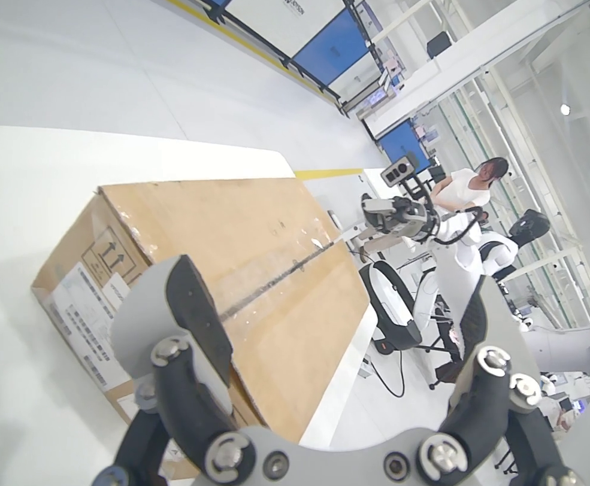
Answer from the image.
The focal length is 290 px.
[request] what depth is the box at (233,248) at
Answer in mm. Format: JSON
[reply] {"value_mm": 272}
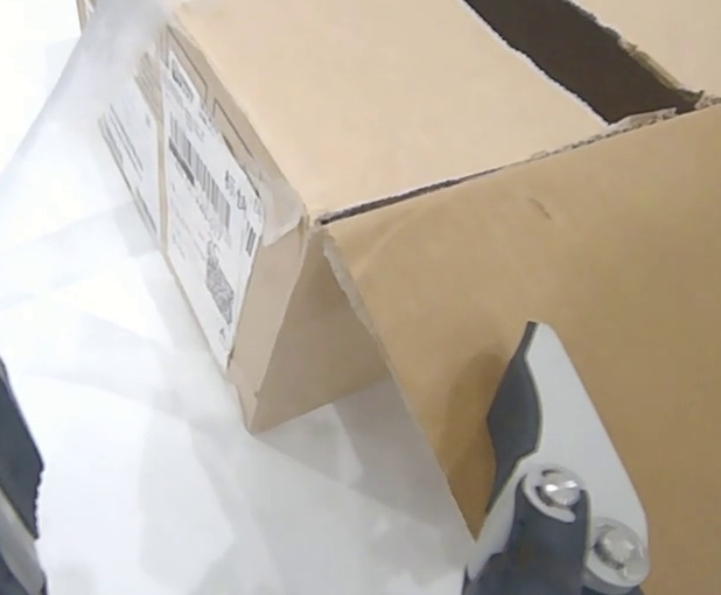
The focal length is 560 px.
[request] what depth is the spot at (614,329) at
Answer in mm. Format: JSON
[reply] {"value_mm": 146}
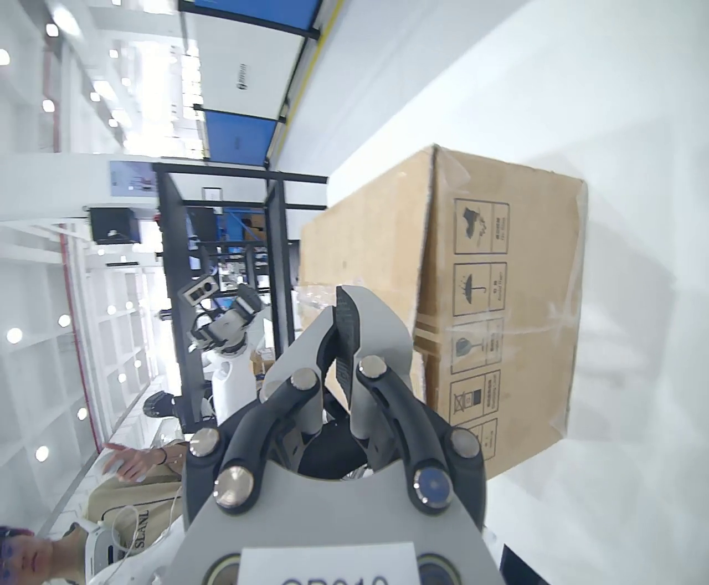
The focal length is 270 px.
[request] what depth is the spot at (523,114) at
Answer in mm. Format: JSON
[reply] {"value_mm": 255}
